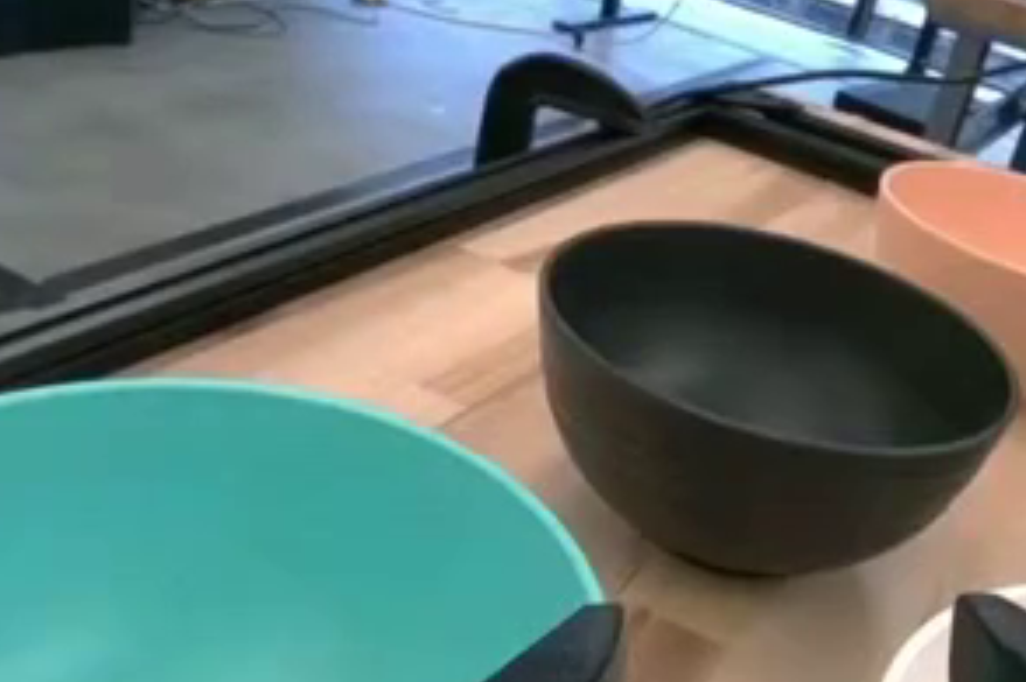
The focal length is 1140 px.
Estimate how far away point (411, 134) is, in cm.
336.0
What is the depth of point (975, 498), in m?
0.432
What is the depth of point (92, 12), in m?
3.406
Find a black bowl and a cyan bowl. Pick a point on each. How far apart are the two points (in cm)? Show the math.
Black bowl: pixel (782, 393), depth ≈ 40.5 cm
Cyan bowl: pixel (64, 627), depth ≈ 23.4 cm
Gap across the image ≈ 17.4 cm
Depth gap = 40.5 - 23.4 = 17.1 cm
Distance = √(gap across the image² + depth gap²) = √(17.4² + 17.1²) = 24.4 cm
